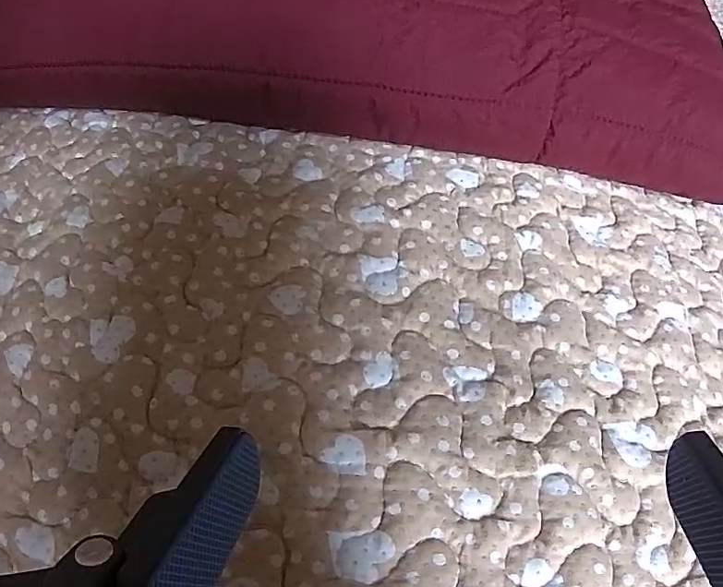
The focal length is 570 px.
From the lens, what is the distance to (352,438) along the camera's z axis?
163mm

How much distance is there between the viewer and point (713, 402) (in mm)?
181

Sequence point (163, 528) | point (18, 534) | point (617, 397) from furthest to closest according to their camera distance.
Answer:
1. point (617, 397)
2. point (18, 534)
3. point (163, 528)

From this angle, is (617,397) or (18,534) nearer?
(18,534)

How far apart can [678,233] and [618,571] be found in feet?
0.526

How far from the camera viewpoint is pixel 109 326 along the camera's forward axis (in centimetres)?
17.7

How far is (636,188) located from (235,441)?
0.227 meters

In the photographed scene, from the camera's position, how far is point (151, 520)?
8.2 centimetres

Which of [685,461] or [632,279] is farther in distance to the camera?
[632,279]

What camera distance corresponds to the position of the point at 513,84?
0.683 feet

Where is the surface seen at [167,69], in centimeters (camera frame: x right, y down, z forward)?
(-8.4, -9.1, 21.4)

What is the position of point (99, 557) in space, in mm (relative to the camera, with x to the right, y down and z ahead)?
(-41, 39, 72)

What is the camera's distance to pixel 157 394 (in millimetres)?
165

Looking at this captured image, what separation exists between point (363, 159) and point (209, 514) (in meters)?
0.179

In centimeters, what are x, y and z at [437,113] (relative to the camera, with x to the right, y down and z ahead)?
(2.9, -7.2, 21.6)

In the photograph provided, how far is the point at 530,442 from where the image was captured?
0.555 ft

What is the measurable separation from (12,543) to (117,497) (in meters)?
0.039

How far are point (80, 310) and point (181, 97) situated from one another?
10.3cm

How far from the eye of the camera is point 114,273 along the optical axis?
19.1 cm

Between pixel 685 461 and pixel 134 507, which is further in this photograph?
pixel 134 507

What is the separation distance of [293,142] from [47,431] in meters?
0.157

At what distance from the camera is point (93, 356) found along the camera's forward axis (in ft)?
0.555

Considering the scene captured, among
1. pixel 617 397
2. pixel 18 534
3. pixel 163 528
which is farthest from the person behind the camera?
pixel 617 397
